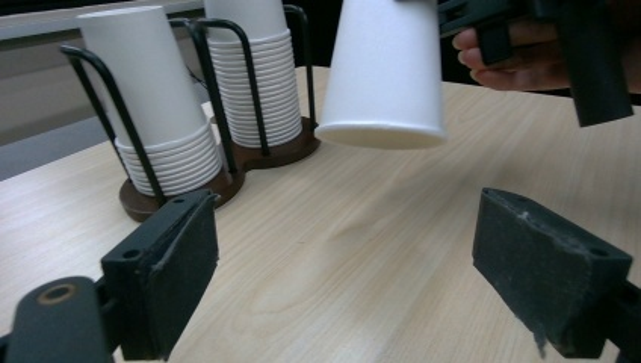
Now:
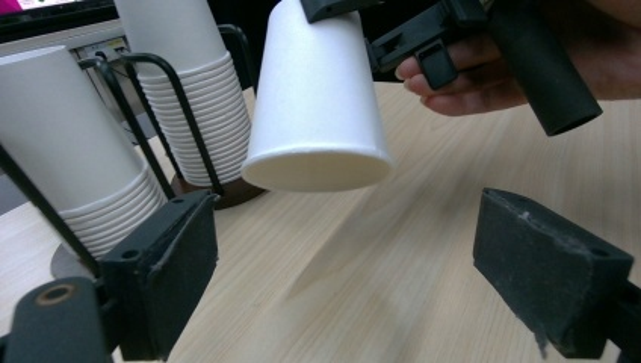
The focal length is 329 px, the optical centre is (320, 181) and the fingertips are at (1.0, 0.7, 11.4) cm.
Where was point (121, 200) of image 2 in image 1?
[187, 145]
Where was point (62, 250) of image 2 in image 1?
[129, 187]
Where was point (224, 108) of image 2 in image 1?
[279, 78]
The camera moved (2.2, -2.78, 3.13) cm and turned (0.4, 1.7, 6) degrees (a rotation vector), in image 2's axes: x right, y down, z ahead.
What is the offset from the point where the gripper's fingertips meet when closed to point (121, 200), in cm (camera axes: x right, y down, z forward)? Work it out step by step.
In image 1: (187, 145)
Lens distortion: small
With the camera's turn undone = (187, 145) rotated by (-0.4, -1.7, -6) degrees = (173, 162)
Parallax in x = 173 − 121 = 52 px
Pixels from centre = 173 − 320 = -147 px
Depth = (focal length × move right − pixels from centre × move ahead) ÷ parallax = (329 × 2.2 − (-147) × 3.13) ÷ 52 = (723.8 − (-460.11)) ÷ 52 = 1183.91 ÷ 52 = 22.8 cm
Right of the camera ≈ -14.0 cm
Down from the camera ≈ 1.3 cm
From the fingertips = (right, down, depth) − fingertips = (-14.0, 1.3, 22.8) − (1.0, 0.7, 11.4) = (-15.0, 0.6, 11.4) cm
Would closing now pinch that exact spot? no
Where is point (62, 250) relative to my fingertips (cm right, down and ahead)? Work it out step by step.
In image 1: (129, 187)
Lens distortion: small
With the camera's turn undone = (129, 187) rotated by (-0.4, -1.7, -6) degrees = (117, 210)
Parallax in x = 117 − 62 = 55 px
Pixels from centre = 117 − 320 = -203 px
Depth = (focal length × move right − pixels from centre × move ahead) ÷ parallax = (329 × 2.2 − (-203) × 3.13) ÷ 55 = (723.8 − (-635.39)) ÷ 55 = 1359.19 ÷ 55 = 24.7 cm
Right of the camera ≈ -19.6 cm
Down from the camera ≈ 5.2 cm
From the fingertips = (right, down, depth) − fingertips = (-19.6, 5.2, 24.7) − (1.0, 0.7, 11.4) = (-20.6, 4.5, 13.3) cm
Would closing now pinch that exact spot? no
